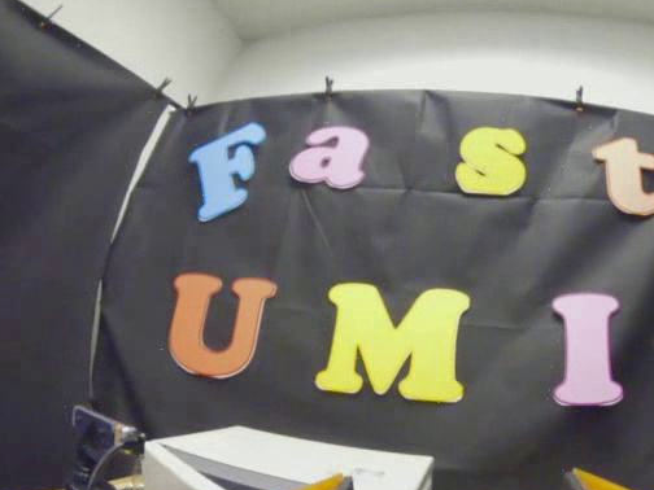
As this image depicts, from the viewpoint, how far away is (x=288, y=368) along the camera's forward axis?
1.000 m

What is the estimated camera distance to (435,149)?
1.205 meters

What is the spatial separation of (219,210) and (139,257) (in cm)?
30.0

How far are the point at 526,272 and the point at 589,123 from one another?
664 millimetres

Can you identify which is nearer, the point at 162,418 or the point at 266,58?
the point at 162,418

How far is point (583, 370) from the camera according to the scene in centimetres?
79.3

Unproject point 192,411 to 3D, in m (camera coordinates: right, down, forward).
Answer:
(-0.385, 0.473, 0.998)

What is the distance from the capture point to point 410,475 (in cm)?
54.4

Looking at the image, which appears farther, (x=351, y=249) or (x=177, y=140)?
(x=177, y=140)

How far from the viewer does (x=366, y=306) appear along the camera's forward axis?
1025mm

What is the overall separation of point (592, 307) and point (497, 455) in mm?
476

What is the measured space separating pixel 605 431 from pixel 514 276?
1.630 feet

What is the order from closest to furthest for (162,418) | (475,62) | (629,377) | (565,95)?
(629,377), (162,418), (565,95), (475,62)

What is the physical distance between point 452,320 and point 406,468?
461 millimetres

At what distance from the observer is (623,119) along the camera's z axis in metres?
1.081

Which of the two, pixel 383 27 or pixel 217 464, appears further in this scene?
pixel 383 27

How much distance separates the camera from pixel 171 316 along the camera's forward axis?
1124 millimetres

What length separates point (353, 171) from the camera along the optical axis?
1215 mm

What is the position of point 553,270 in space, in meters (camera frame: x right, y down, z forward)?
(0.562, 0.058, 0.932)

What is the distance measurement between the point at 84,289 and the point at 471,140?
1.245 metres

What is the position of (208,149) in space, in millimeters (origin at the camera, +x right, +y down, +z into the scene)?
(-419, -376, 1367)

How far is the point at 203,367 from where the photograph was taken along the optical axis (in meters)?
1.042

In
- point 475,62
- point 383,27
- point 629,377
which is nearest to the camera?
point 629,377
